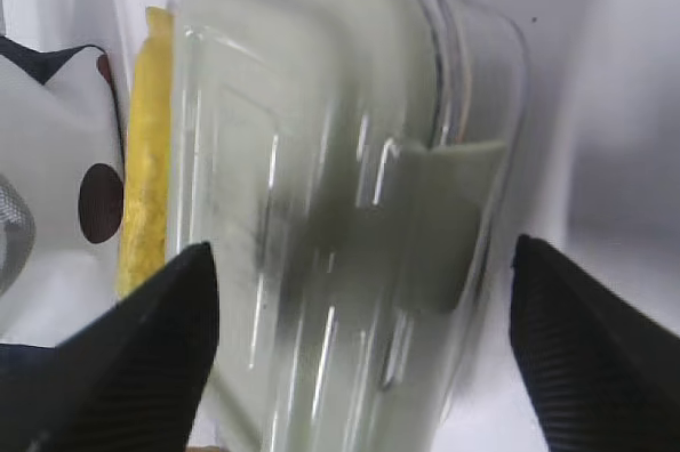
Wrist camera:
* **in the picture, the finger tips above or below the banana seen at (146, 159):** below
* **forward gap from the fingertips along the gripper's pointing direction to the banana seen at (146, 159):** 14.9cm
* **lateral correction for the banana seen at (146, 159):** left
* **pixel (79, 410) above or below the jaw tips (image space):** below
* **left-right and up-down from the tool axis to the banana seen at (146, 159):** 10.1cm left, 3.8cm down
